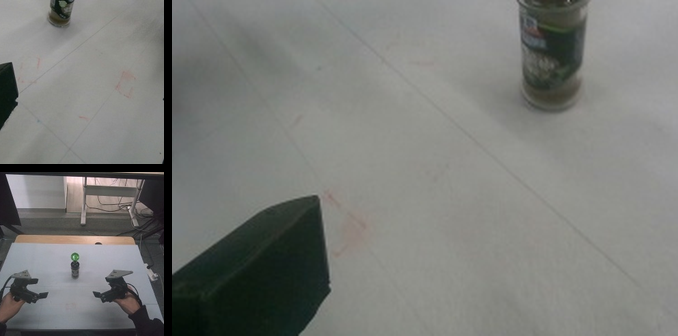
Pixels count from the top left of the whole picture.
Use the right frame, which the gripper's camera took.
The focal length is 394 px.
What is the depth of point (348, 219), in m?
0.233
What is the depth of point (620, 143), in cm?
24.0
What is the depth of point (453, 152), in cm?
25.1
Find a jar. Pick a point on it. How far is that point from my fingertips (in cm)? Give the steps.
Where the fingertips would meet: at (515, 208), depth ≈ 11.2 cm
Jar: at (554, 40), depth ≈ 21.3 cm
Forward = object depth - fingertip depth = 21.3 - 11.2 = 10.1 cm
Right of the fingertips ≈ 2.9 cm
Down from the fingertips ≈ -8.5 cm
Straight-line distance = √(forward² + right² + down²) = √(10.1² + 2.9² + (-8.5)²) = 13.5 cm
